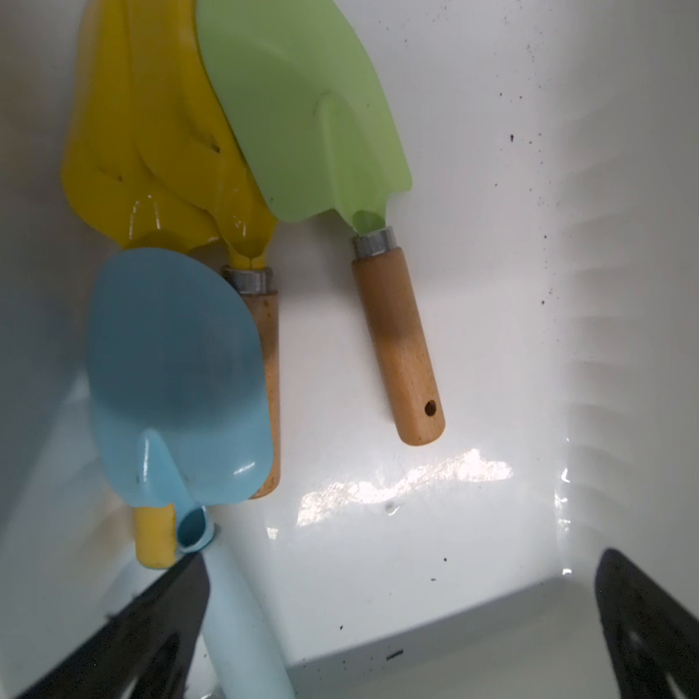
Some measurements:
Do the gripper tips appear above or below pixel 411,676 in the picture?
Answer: Above
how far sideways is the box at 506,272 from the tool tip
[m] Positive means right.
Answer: 0.053
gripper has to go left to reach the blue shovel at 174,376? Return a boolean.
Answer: True
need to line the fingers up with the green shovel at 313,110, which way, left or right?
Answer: left
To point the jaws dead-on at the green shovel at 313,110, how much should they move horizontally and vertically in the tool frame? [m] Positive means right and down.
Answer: (-0.030, -0.096)
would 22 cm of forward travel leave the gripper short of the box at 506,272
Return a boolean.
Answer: False
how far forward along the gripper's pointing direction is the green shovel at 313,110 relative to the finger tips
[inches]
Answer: 3.8
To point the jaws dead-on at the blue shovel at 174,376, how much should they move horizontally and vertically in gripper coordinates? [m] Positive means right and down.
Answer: (-0.076, -0.021)
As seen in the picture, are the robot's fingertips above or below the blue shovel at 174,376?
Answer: Below
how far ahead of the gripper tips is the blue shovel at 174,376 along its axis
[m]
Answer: 0.051
